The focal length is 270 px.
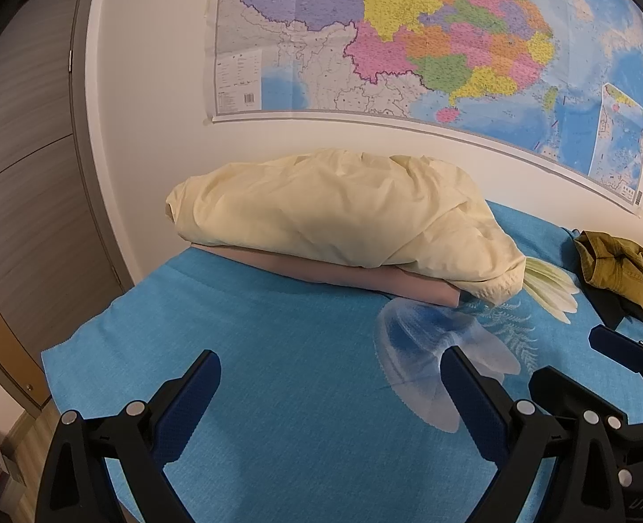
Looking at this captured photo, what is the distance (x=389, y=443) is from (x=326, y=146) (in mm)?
473

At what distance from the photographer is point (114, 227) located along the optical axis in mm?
924

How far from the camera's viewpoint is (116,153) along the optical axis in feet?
2.458

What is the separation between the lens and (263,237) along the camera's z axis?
0.280 meters

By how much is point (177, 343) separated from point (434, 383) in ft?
0.693

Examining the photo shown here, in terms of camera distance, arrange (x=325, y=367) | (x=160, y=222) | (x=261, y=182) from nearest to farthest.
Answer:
(x=325, y=367) < (x=261, y=182) < (x=160, y=222)

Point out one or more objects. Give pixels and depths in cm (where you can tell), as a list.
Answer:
- blue sheet (293, 368): 19.2 cm
- white wall (160, 80): 52.7 cm
- map (439, 44)

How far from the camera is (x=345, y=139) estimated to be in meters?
0.457

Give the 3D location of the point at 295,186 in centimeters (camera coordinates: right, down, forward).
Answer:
(-2.8, -8.1, 28.5)

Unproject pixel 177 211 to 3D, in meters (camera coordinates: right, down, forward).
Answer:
(-0.203, -0.071, 0.341)

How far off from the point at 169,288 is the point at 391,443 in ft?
0.835

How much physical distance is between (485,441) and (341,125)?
489 mm

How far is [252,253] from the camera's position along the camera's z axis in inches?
11.63

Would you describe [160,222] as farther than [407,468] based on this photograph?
Yes

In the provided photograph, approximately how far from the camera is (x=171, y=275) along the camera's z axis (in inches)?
10.92

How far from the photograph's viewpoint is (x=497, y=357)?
18.6 cm

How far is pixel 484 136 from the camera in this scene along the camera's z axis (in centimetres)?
35.4

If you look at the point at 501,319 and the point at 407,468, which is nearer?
the point at 407,468
